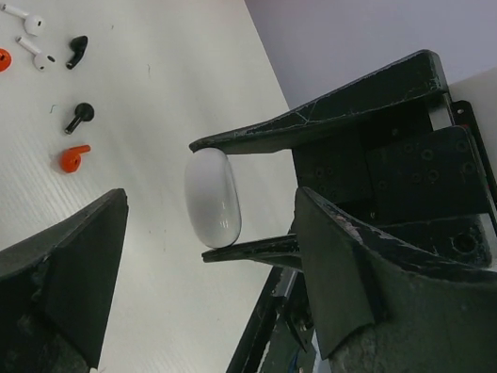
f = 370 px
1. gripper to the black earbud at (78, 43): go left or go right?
left
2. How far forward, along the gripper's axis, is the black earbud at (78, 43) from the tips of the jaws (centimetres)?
18.9
